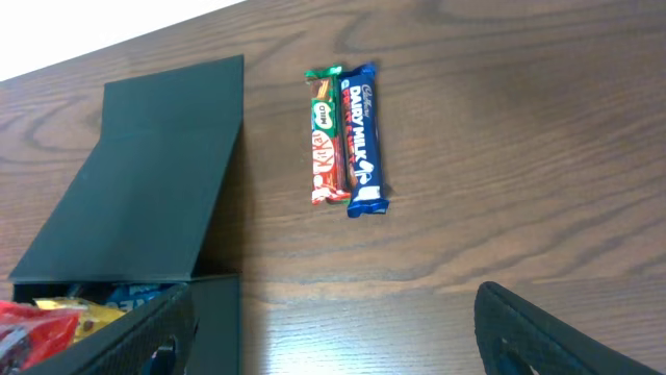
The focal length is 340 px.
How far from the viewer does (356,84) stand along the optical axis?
32.3cm

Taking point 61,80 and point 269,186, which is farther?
point 61,80

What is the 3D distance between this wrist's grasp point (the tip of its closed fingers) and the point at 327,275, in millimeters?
230

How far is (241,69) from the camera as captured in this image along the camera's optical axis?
1.255 ft

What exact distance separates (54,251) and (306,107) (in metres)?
0.281

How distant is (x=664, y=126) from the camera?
0.875 feet

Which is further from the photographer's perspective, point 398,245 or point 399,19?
point 399,19

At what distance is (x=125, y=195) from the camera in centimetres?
34.1

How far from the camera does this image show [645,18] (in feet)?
0.928

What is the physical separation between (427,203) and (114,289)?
31.6cm

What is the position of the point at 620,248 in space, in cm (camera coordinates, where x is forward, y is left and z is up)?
(26.1, -22.8, -4.9)

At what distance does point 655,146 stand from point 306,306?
0.321m

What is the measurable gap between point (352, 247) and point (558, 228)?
17.3 centimetres

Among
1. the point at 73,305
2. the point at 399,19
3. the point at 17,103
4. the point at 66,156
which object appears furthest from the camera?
the point at 17,103

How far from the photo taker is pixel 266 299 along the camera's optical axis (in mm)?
331

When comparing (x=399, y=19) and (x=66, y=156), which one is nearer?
(x=399, y=19)

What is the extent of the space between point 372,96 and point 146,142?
0.264 metres

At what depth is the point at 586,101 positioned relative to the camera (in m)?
0.284

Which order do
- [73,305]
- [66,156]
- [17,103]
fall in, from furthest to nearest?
[17,103] > [66,156] > [73,305]

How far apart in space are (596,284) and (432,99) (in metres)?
0.203

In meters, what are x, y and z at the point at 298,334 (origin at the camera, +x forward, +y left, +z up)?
(0.318, 0.030, -0.141)

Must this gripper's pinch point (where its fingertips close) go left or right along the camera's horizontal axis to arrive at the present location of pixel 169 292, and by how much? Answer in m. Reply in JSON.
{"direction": "left", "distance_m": 0.041}

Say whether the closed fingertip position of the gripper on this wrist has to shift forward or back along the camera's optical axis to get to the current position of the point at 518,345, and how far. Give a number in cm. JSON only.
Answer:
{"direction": "back", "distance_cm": 2.0}

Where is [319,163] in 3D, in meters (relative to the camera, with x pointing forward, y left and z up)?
(0.318, 0.009, 0.021)

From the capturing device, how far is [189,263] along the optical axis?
10.66 inches

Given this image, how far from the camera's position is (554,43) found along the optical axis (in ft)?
0.980

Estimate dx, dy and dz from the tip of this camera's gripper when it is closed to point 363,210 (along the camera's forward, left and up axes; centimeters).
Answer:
(20.8, -3.0, 1.2)
